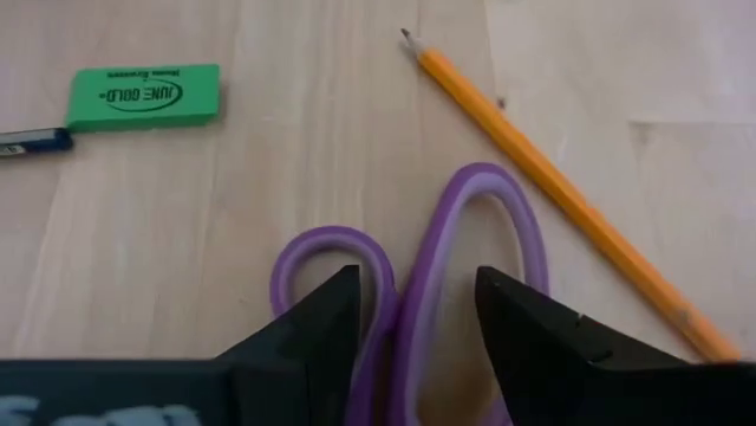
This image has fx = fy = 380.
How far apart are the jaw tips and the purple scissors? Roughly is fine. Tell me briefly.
The gap is 4 centimeters.
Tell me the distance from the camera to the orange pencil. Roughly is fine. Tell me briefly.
It's about 11 centimeters away.
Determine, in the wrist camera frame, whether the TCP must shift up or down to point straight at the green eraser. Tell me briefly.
Move up in the image.
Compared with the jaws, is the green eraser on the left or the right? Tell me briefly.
My answer: left.
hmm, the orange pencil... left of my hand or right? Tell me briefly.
Easy: right.
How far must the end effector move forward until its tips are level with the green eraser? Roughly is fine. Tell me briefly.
That'd be 3 centimeters.
